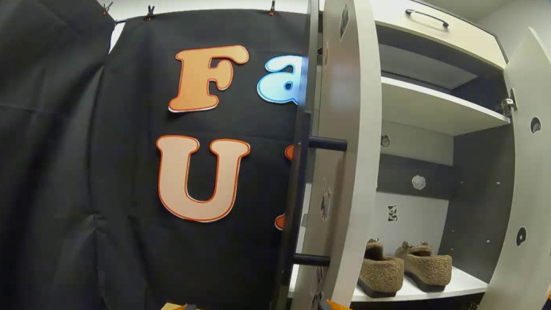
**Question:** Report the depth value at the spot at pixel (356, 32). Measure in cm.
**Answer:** around 16.8 cm

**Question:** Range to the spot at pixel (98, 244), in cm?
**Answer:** around 70.8 cm

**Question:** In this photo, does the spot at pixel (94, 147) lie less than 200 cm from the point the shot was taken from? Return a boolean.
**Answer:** true

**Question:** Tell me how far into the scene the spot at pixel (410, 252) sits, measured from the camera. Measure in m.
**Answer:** around 0.488 m

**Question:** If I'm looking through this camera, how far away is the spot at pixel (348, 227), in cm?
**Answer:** around 15.1 cm

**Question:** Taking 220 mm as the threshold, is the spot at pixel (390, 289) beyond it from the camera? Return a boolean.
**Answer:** true

